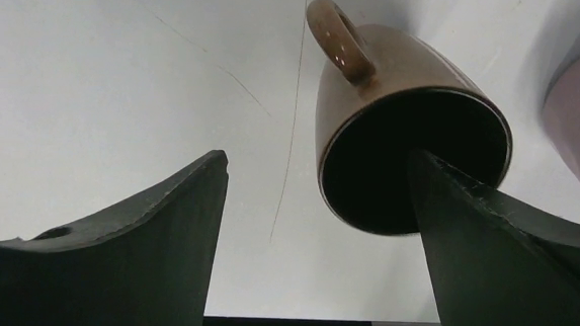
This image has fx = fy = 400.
[request] To bring the tan mug located at x=393, y=97 to the middle of the view, should the image content be dragged left or right?
[A] right [B] left
[reply] [B]
[request] After a quarter turn to the right, which edge would the tan mug located at x=393, y=97 be closer to, the bottom or top?
[A] top [B] bottom
[reply] [B]
